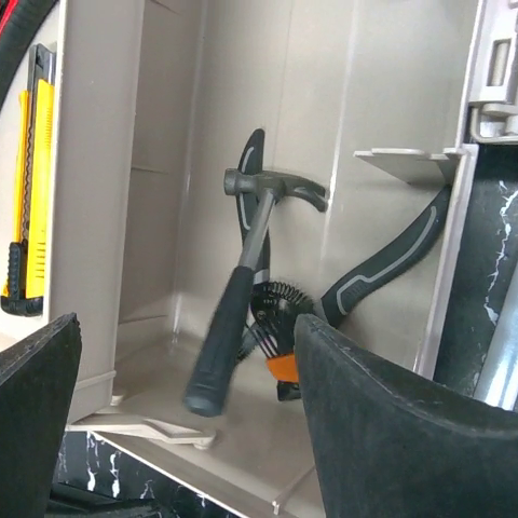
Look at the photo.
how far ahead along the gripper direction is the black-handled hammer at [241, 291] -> 0.089 m
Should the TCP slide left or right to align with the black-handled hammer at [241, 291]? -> right
